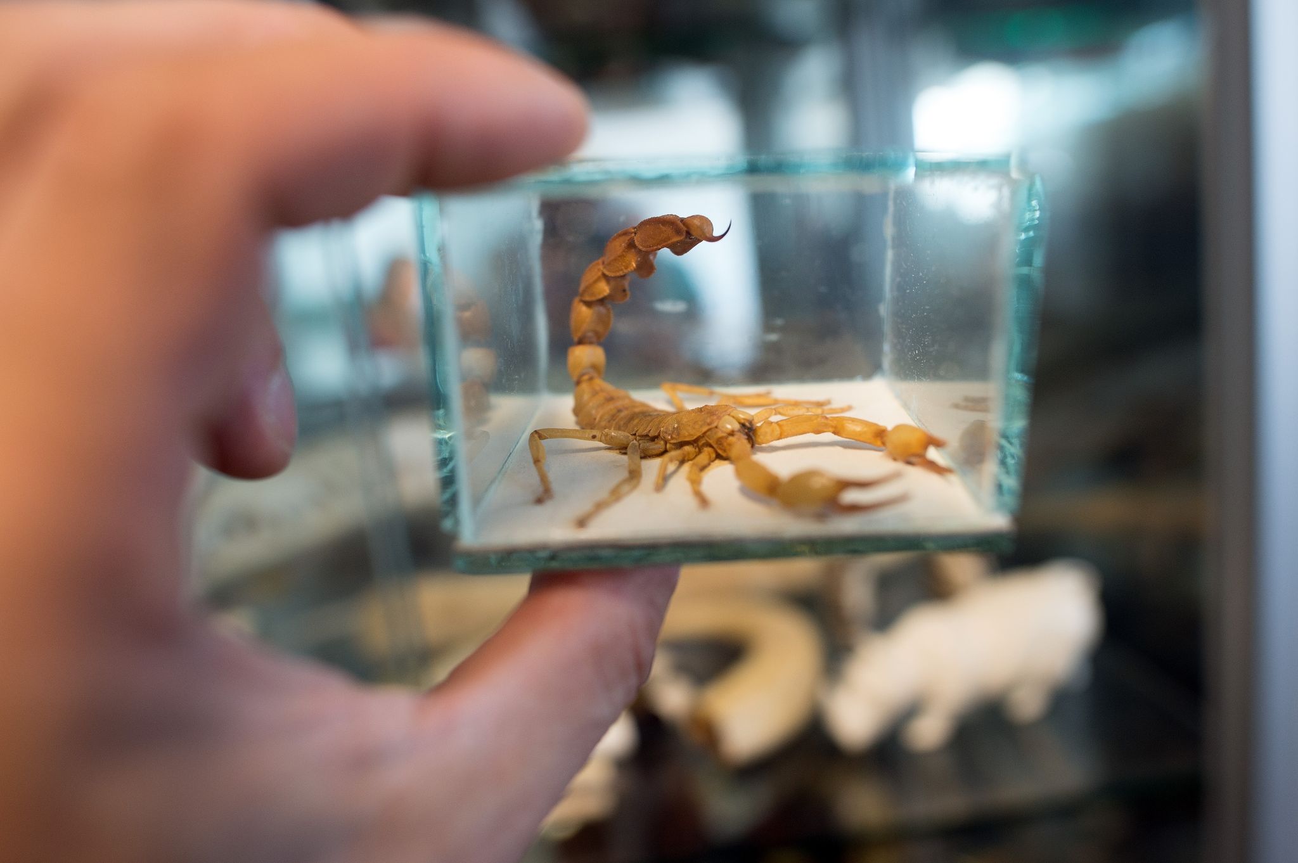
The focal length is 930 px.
which one closer to camera, the blurred white animal figurine or the scorpion specimen? Answer in JSON.
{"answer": "scorpion specimen"}

Do you know how wide the scorpion specimen is in mm? Answer in JSON.
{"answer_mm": 44}

